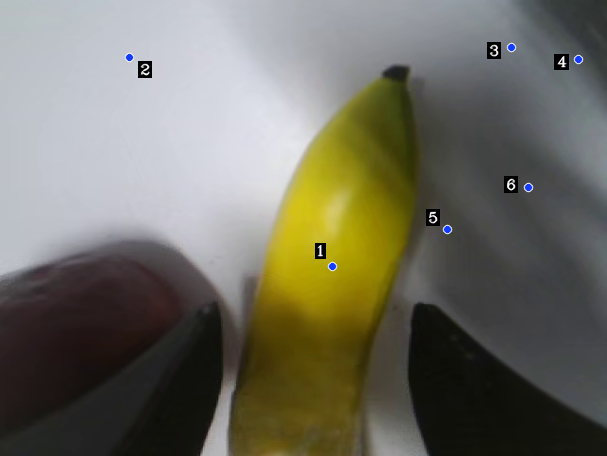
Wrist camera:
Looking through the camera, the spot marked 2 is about 0.11m away.
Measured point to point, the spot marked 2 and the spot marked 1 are 0.07m apart.
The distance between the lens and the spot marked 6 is 0.10m.
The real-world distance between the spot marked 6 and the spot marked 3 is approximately 0.03m.
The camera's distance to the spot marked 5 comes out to 0.11m.
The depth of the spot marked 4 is 0.10m.
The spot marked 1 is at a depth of 0.09m.
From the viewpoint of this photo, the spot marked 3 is 0.10m away.
